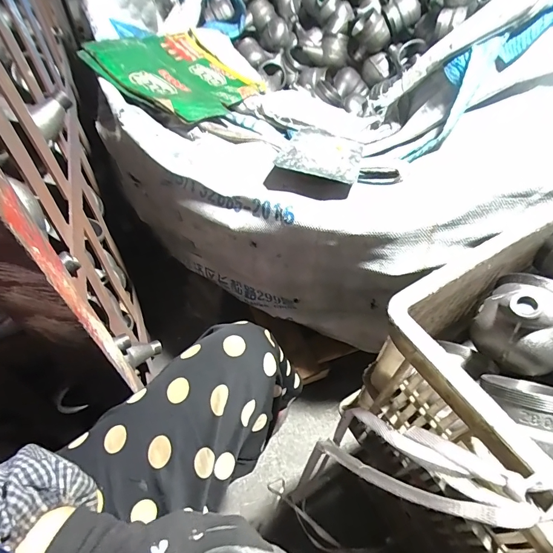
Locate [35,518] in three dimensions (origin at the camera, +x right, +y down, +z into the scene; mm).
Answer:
(-178, 179, 269)

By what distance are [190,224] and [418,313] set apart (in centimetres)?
41.6

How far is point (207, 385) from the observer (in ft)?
1.255

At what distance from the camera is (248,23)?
3.199ft

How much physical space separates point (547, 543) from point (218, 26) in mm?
1094

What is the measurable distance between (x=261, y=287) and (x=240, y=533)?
430mm

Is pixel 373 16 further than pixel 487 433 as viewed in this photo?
Yes

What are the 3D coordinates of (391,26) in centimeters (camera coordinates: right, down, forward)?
(29.4, -64.1, 93.2)

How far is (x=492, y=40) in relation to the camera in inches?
20.28

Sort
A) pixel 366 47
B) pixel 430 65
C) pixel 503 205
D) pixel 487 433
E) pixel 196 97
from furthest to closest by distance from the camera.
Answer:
pixel 366 47
pixel 196 97
pixel 430 65
pixel 503 205
pixel 487 433

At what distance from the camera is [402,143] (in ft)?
2.037

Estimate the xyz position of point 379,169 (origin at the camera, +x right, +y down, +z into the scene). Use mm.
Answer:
(149, -155, 528)

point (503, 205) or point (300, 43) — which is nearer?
point (503, 205)

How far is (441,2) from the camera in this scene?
82.0 centimetres

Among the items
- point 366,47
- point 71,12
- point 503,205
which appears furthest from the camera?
point 71,12

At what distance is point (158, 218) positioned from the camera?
672 mm

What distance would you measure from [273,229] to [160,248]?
67.1cm

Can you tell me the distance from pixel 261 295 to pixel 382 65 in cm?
72.0

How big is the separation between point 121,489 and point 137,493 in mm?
16

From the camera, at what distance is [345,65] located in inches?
41.31

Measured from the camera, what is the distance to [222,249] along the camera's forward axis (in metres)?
0.615

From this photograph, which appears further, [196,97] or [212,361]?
[196,97]

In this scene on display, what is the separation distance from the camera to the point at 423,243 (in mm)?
492
